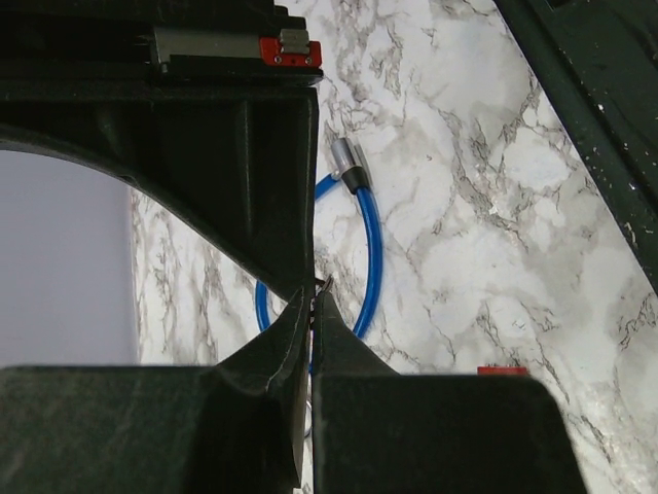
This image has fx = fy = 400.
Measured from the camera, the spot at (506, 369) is 31 cm away.
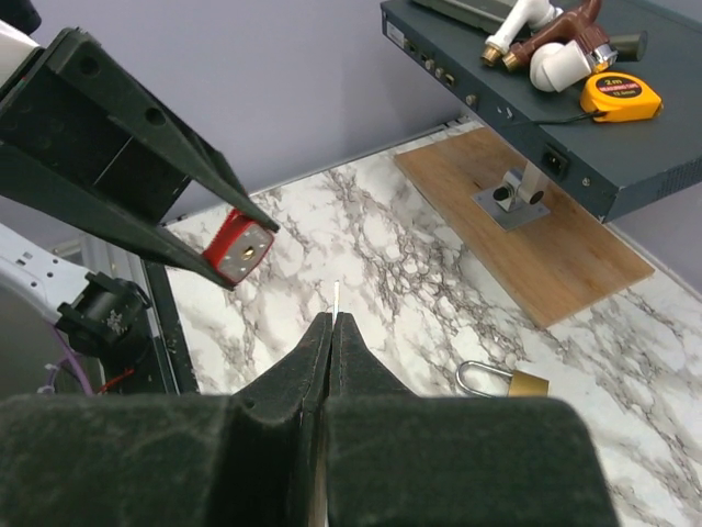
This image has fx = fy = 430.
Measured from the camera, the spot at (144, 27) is 60 cm away.
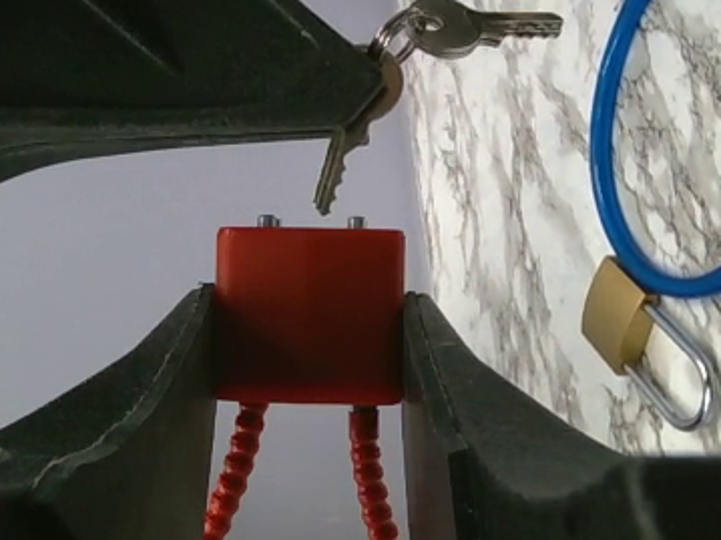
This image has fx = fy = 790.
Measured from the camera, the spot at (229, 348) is 13 cm away.
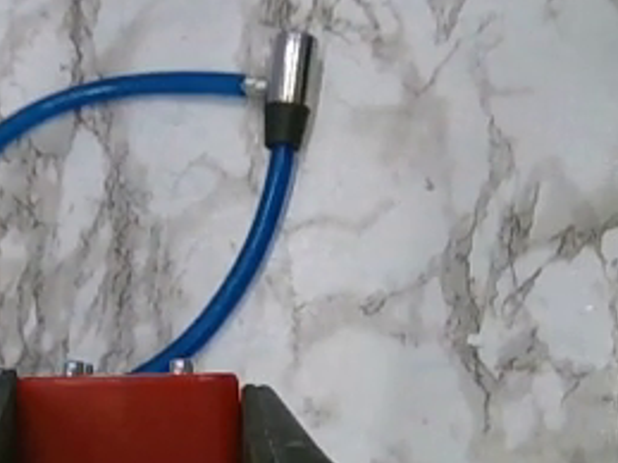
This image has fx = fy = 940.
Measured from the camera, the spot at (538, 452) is 45 cm away.
